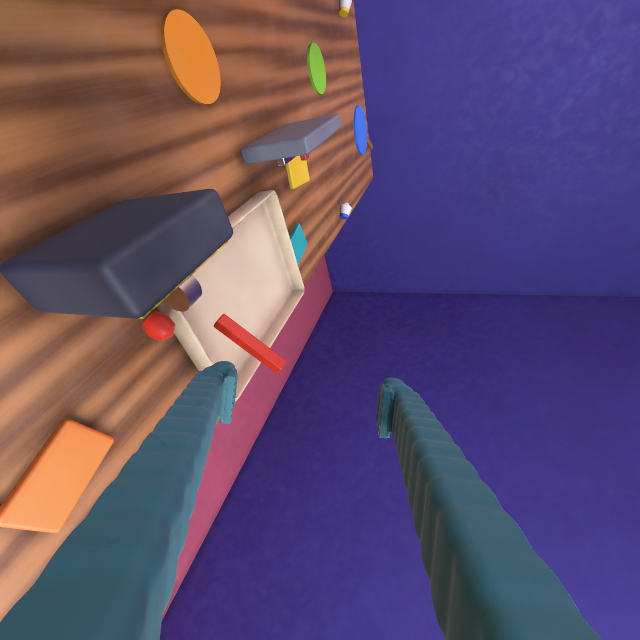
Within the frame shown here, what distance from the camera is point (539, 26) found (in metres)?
1.557

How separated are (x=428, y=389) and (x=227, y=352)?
170.9 centimetres

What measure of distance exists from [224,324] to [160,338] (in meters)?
0.094

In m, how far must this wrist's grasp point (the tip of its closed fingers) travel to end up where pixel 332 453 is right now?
1.642

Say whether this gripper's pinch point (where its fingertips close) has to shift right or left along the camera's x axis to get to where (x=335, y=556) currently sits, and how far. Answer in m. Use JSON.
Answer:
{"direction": "right", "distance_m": 0.079}

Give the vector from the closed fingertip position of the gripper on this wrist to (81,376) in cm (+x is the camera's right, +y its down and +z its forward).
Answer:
(-22.8, -1.3, 3.3)

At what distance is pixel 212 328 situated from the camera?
48.4cm

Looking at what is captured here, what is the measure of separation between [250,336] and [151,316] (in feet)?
0.386

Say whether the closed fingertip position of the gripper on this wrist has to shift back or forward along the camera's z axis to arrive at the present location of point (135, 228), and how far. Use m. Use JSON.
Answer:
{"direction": "back", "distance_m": 0.046}

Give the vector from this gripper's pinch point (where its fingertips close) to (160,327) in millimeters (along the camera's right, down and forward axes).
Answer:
(-160, -61, 57)

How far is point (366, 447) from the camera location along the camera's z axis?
1.778 metres

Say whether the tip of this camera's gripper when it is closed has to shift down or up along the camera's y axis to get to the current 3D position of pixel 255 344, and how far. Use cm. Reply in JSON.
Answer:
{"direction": "up", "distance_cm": 4.5}

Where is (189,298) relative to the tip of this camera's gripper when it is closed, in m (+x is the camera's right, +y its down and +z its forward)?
(-0.108, -0.089, 0.004)

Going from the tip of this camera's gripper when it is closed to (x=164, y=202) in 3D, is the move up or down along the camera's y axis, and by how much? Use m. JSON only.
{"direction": "up", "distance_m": 0.175}

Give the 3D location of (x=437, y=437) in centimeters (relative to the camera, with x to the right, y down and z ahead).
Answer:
(6.1, 6.1, 16.9)

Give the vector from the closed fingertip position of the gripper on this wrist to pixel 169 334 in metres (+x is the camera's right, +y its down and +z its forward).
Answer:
(-0.155, -0.053, 0.066)

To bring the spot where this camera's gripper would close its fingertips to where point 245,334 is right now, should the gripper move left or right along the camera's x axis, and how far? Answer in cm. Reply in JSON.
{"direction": "left", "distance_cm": 6.2}

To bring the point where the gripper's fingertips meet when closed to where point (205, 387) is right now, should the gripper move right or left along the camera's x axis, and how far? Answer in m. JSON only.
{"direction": "left", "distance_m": 0.067}

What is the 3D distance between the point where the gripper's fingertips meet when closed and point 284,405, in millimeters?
1906

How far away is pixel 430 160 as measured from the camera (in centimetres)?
207.5
